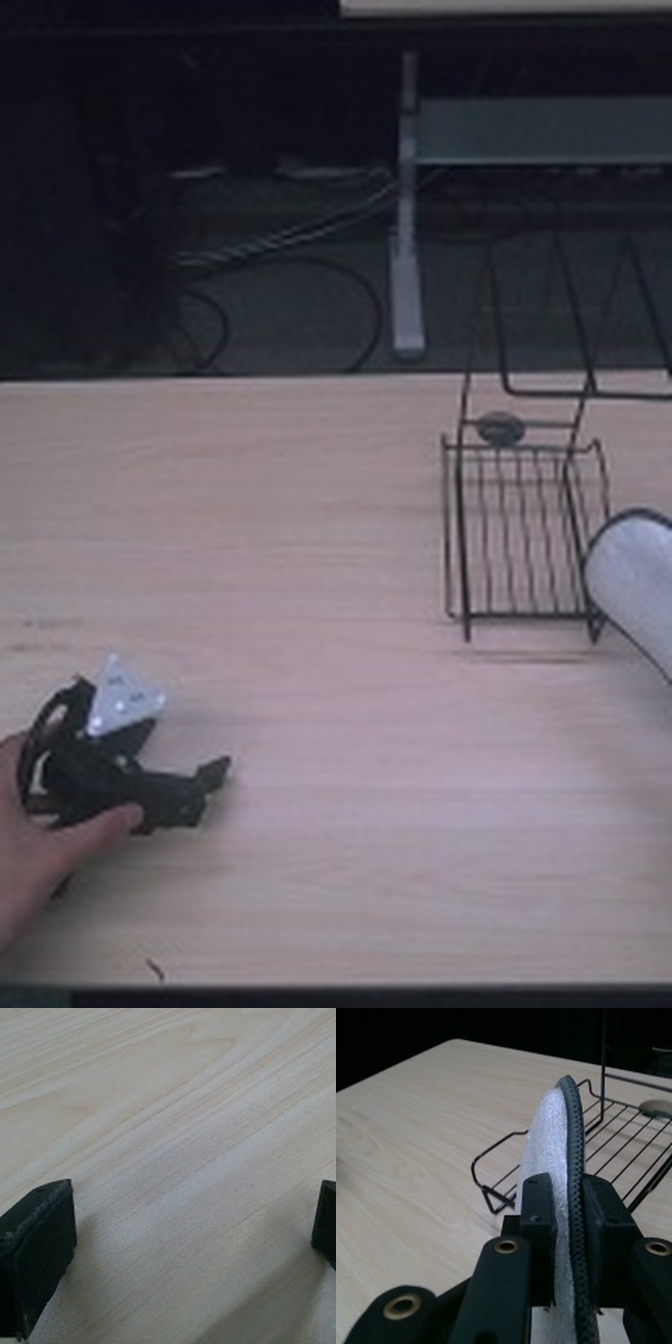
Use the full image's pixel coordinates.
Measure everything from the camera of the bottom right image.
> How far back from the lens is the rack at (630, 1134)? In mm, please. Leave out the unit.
353
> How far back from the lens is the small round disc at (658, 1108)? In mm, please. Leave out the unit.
380
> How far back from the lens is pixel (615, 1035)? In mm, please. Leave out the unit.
1270
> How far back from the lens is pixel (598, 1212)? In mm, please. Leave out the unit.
76
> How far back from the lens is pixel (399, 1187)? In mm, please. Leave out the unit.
372
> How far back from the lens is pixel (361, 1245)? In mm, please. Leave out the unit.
320
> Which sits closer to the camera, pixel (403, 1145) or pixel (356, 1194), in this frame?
pixel (356, 1194)
